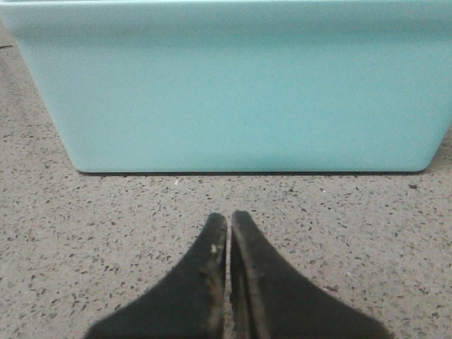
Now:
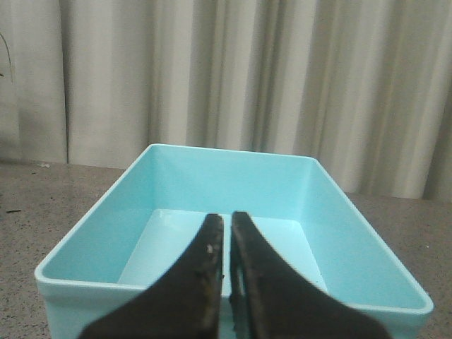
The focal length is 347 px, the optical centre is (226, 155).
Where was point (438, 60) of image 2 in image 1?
out of view
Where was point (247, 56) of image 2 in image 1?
out of view
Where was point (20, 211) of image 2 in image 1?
[12, 46]
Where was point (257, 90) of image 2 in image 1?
out of view
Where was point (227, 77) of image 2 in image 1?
out of view
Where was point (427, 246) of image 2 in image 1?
out of view
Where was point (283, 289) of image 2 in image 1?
on the gripper
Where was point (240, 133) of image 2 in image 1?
out of view
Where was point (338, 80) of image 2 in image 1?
out of view
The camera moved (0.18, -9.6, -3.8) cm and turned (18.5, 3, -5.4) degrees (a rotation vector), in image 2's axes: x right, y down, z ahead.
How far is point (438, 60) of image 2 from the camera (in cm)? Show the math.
Same point in image 1: out of view, so can't triangulate
Depth ≈ 60.6 cm
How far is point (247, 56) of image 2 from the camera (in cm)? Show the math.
Same point in image 1: out of view, so can't triangulate
Depth ≈ 62.3 cm
